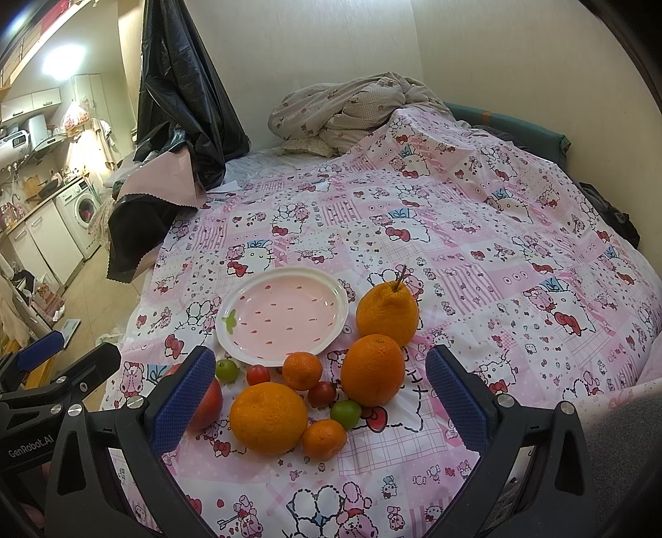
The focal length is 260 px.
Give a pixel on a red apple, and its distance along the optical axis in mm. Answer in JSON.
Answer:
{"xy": [208, 404], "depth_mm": 236}

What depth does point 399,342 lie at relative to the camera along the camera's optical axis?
0.290 m

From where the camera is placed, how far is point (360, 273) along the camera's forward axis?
440 millimetres

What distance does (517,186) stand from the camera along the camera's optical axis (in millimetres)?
518

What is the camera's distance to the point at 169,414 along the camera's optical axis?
68mm

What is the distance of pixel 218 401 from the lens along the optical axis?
0.249 metres

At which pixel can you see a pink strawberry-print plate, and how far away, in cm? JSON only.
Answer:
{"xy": [335, 318], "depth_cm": 36.1}

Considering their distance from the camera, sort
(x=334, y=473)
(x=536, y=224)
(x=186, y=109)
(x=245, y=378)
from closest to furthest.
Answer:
(x=334, y=473)
(x=245, y=378)
(x=536, y=224)
(x=186, y=109)

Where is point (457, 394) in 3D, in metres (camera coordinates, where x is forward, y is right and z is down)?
(0.079, 0.052, 0.045)

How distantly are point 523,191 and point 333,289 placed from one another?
1.967 ft

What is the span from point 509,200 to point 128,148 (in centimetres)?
403.0

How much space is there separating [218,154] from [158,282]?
543 millimetres

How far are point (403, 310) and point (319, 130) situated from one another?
105.4 centimetres

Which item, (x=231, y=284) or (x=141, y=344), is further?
(x=231, y=284)

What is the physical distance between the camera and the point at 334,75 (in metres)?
1.328

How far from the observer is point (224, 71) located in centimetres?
119.7

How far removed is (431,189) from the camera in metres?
0.646

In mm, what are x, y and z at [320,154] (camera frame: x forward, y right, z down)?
(1100, -4, -565)

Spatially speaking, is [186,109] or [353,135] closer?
[186,109]
